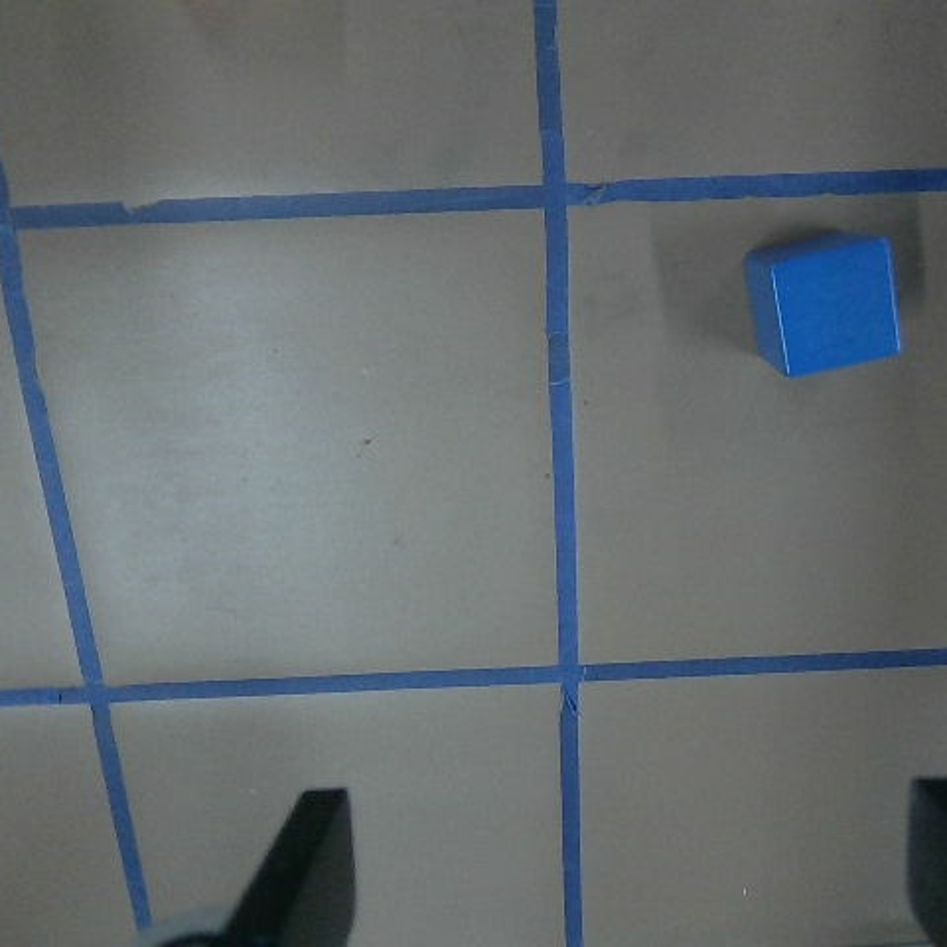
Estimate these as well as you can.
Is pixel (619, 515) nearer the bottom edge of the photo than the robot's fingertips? no
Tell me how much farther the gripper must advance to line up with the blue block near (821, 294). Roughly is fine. around 0.23 m
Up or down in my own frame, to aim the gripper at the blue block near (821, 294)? up
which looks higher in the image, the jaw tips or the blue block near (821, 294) the blue block near (821, 294)
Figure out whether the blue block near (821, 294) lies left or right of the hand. right
